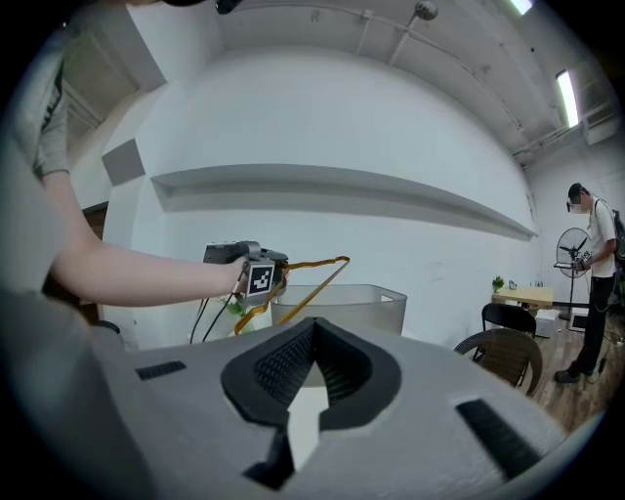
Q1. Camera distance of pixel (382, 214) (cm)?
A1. 77.3cm

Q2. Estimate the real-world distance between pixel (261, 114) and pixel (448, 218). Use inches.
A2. 53.4in

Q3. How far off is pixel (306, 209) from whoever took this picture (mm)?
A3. 727mm

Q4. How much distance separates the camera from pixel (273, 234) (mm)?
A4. 699mm

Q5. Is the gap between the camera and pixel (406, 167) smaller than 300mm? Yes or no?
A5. No

